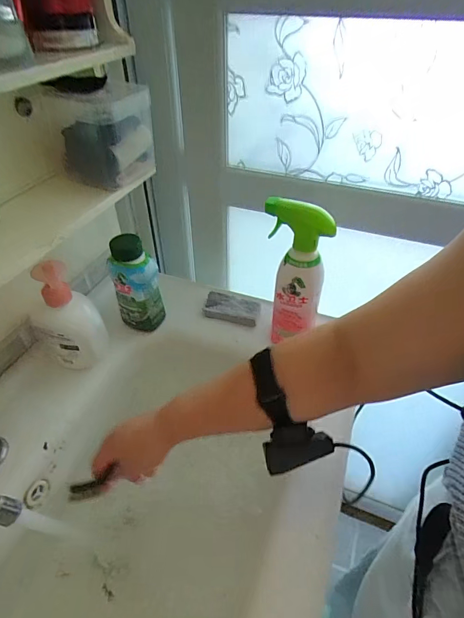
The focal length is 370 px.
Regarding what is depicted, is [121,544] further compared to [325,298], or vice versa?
[325,298]

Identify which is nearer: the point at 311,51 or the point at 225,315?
the point at 311,51

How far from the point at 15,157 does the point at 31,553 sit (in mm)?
472

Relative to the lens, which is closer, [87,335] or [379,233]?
[87,335]

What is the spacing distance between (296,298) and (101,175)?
12.01 inches

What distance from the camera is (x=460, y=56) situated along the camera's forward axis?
43.3 centimetres

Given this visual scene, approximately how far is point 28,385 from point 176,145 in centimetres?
46.4

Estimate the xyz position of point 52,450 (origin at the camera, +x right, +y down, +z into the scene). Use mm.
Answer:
(-234, 184, 482)

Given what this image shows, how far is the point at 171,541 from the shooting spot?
0.439m

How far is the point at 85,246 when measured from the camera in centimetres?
67.7

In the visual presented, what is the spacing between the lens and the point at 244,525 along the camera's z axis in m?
0.443

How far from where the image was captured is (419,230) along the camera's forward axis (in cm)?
55.1

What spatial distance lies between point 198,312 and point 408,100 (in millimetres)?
425

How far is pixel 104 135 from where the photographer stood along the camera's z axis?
16.98 inches

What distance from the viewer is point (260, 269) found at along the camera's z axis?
0.636m

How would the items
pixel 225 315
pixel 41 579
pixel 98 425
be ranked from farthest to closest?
pixel 225 315, pixel 98 425, pixel 41 579

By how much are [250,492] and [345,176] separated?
1.515ft

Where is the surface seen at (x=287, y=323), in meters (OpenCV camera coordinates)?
(0.083, 0.022, 0.550)

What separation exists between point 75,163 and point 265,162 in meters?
0.314

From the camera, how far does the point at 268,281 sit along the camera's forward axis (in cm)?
64.6

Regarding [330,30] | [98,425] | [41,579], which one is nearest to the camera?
[41,579]

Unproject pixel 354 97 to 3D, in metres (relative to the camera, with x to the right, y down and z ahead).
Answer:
(0.167, -0.287, 0.503)

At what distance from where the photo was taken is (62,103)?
1.438 feet
